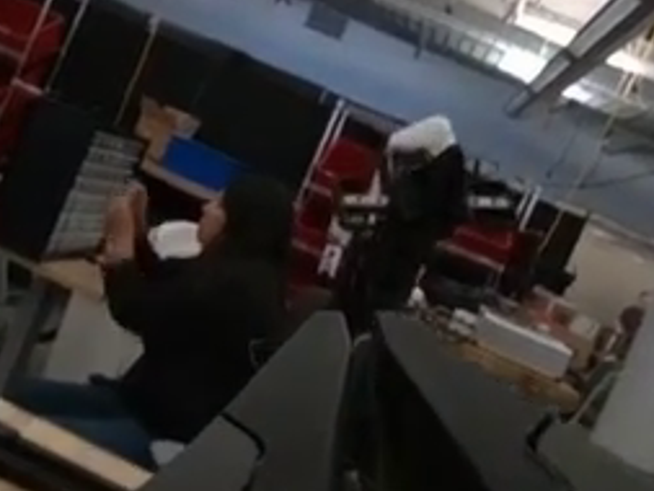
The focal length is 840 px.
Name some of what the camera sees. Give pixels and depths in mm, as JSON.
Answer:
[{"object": "person", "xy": [192, 301], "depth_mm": 1924}]

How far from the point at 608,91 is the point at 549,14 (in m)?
0.63

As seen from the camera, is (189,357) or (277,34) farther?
(277,34)

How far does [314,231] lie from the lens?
3.97 meters

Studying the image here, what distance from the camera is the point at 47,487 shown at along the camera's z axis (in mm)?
871

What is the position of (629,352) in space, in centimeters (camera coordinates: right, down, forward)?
(172.5, 61.2, 487.3)

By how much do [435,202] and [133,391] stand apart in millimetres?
1372

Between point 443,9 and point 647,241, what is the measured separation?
1.79m

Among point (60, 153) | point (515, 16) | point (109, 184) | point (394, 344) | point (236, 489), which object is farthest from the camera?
point (515, 16)

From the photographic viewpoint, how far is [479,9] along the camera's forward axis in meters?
4.54

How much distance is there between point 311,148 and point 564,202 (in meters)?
1.50

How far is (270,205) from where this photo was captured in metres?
2.06

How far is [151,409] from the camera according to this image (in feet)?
6.38

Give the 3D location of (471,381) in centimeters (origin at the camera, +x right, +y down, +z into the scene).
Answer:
(1.4, 1.3, 8.4)

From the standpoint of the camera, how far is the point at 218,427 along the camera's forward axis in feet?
0.24

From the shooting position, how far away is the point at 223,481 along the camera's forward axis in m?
0.06

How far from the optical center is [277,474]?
2.57 inches

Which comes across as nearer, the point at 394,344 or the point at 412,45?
the point at 394,344
